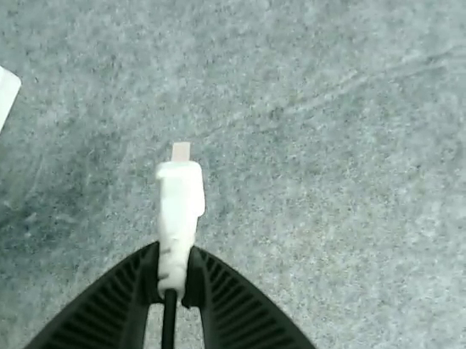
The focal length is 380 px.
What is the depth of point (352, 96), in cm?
20.8
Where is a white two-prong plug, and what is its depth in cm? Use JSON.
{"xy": [179, 197], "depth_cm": 12.7}
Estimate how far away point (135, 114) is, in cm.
20.8
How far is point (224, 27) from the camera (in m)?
0.208
